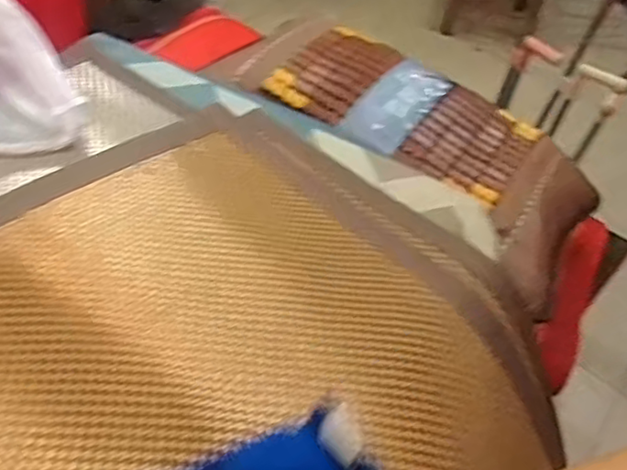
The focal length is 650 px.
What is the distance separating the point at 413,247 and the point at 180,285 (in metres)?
0.204

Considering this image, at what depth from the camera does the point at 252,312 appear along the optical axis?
0.500 meters

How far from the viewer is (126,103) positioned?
25.63 inches

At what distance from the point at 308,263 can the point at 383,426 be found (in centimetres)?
14.5

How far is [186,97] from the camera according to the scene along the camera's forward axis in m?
0.677

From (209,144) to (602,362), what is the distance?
60.53 inches

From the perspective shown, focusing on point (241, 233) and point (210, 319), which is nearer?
point (210, 319)

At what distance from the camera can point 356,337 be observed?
495mm

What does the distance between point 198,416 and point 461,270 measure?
0.821ft

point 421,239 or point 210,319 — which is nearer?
point 210,319

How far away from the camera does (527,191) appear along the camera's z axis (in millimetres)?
739

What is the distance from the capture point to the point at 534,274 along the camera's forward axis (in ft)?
2.270

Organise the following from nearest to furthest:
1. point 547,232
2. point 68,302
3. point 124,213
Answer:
point 68,302 < point 124,213 < point 547,232

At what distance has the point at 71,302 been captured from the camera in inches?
18.75

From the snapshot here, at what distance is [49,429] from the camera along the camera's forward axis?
0.425 m

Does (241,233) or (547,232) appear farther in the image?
(547,232)

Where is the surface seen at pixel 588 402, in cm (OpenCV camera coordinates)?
(69.4, 42.3, 171.4)

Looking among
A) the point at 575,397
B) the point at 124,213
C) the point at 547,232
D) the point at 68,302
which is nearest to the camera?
the point at 68,302

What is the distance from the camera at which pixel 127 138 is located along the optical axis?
61.2 cm

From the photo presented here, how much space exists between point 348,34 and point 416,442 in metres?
0.563

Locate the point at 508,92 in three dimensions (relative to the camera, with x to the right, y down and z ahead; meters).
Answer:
(0.463, -0.343, 1.563)

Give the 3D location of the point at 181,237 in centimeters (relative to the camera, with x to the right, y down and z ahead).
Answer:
(-11.2, 0.2, 54.1)

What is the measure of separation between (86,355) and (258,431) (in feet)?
0.424
